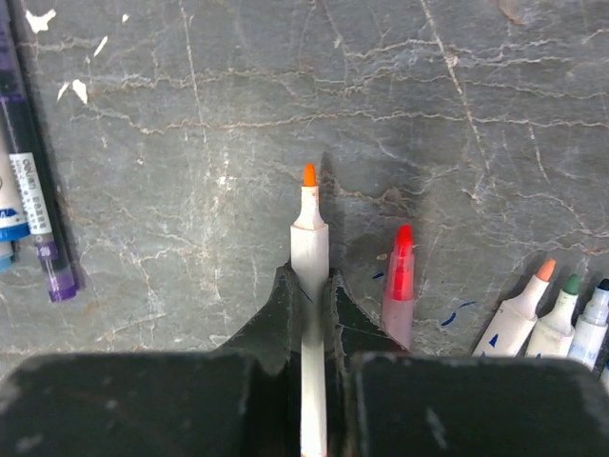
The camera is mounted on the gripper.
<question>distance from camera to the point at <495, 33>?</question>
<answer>12.2 cm, roughly.</answer>
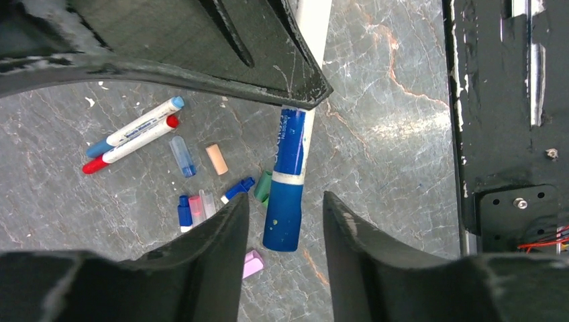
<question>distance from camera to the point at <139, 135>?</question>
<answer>29.5 cm, roughly.</answer>
